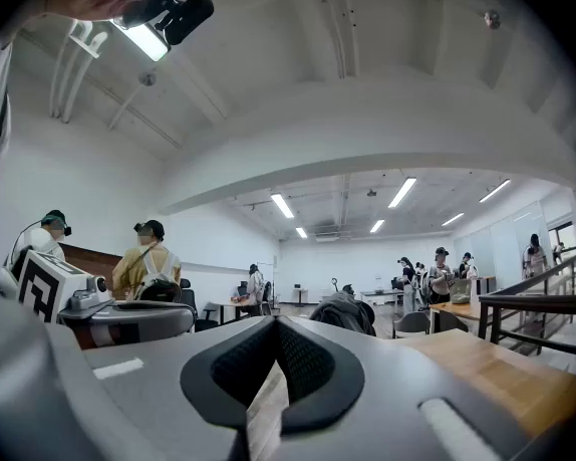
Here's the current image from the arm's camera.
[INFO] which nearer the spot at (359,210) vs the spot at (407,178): The spot at (407,178).
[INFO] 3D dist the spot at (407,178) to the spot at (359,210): 10.0 ft.
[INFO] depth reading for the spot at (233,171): 5.3 ft.
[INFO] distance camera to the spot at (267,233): 21.3 ft.
